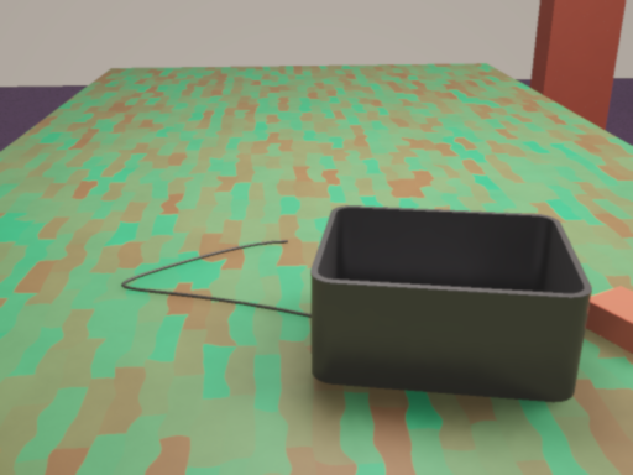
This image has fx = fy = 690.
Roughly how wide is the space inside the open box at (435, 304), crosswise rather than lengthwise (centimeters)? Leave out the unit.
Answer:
13
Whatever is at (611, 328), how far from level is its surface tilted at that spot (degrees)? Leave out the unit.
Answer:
90
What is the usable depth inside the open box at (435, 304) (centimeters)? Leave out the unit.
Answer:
7
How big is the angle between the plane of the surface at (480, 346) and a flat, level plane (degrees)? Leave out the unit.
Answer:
90
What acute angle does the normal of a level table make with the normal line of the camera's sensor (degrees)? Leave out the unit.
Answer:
67
